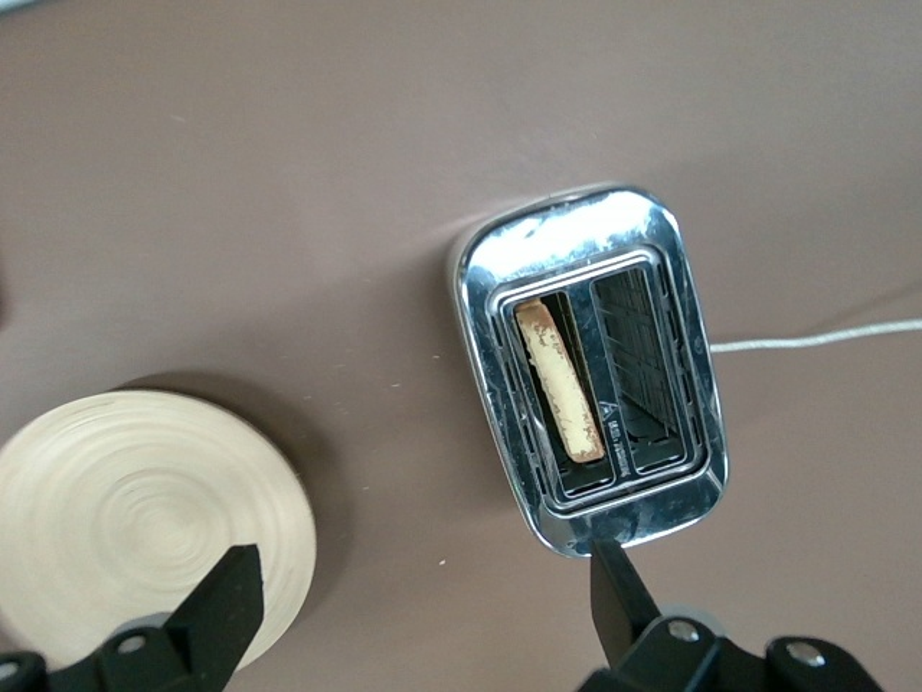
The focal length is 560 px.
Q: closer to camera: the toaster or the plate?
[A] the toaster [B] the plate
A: [A] the toaster
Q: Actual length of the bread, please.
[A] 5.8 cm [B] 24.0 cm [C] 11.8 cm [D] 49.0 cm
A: [C] 11.8 cm
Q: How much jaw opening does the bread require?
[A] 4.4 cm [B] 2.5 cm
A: [B] 2.5 cm
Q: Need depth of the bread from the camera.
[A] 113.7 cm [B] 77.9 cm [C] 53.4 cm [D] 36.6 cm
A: [D] 36.6 cm
